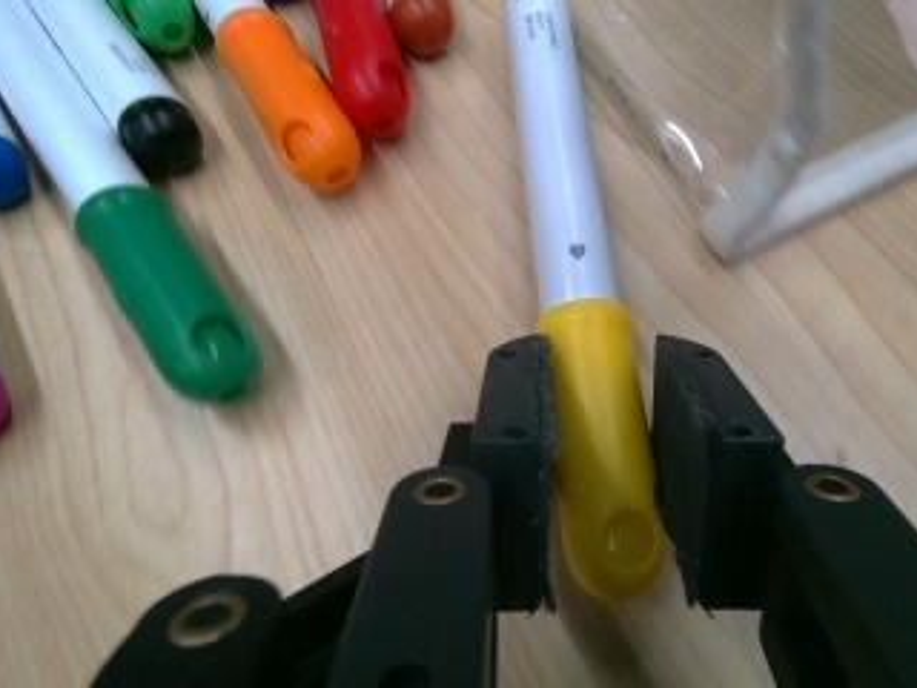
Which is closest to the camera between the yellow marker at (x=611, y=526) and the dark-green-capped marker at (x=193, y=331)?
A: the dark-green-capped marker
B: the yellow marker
B
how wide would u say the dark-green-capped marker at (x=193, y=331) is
0.6 inches
